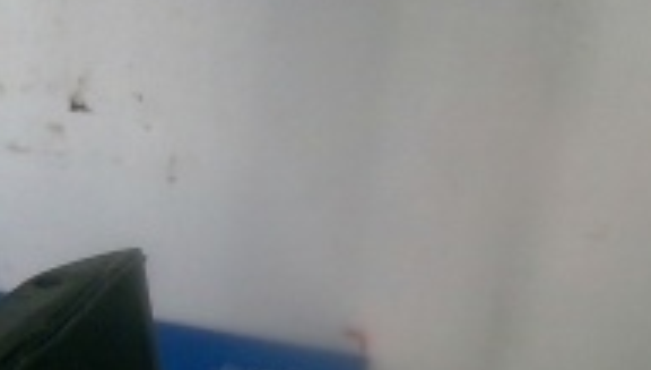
[INFO] distance camera to the surface at (x=374, y=334) (centimetres): 28.9
[INFO] point-to-point distance the surface at (x=374, y=334)–the surface at (x=154, y=266) (centimetres): 9.2
[INFO] depth to the surface at (x=147, y=89) (centimetres): 28.5
[INFO] the surface at (x=344, y=185) to the surface at (x=147, y=89) dist (centimetres): 7.9
[INFO] distance from camera to the surface at (x=344, y=185) (centimetres): 27.6
[INFO] measured depth of the surface at (x=154, y=266) (centimetres): 30.5
[INFO] the surface at (x=493, y=144) distance from viewpoint (centimetres): 25.8
[INFO] camera-to-surface at (x=571, y=123) distance (centimetres): 24.9
